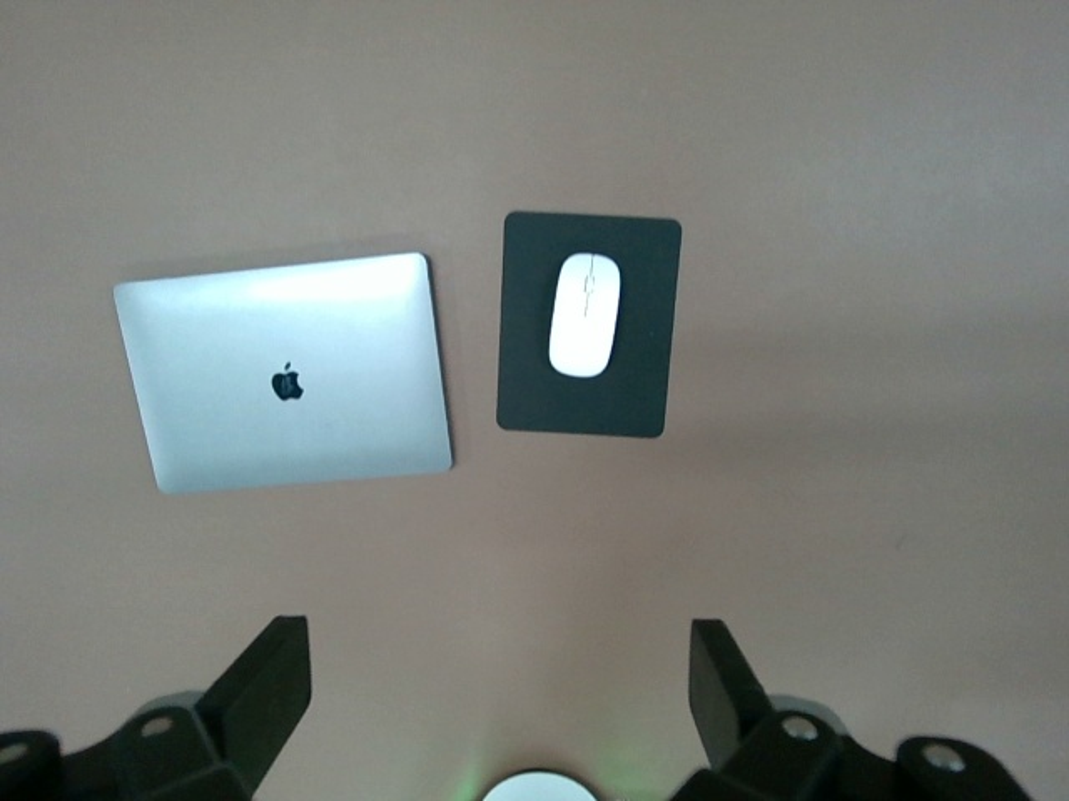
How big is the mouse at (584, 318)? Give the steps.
True size ≈ 11.2 cm
Edges: (576, 375), (593, 255)
Apparent size = √((593 − 576)² + (375 − 255)²) = 121 px
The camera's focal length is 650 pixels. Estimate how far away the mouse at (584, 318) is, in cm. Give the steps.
Depth = focal length × true size / apparent size = 650 × 11.2 / 121 = 60.2 cm
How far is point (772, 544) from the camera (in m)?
0.662
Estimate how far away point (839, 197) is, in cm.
59.1
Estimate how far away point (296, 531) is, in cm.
67.1
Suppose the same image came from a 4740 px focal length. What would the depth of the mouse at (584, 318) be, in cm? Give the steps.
Depth = focal length × true size / apparent size = 4740 × 11.2 / 121 = 438.7 cm
